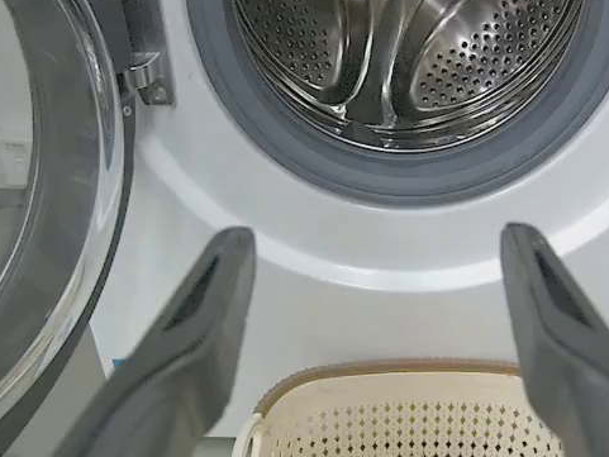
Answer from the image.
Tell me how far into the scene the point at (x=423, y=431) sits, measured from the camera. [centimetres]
62.1cm

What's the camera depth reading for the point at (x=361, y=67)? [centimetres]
84.9cm

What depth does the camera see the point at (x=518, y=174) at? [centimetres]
51.0cm

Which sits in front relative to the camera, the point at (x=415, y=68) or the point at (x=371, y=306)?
the point at (x=371, y=306)

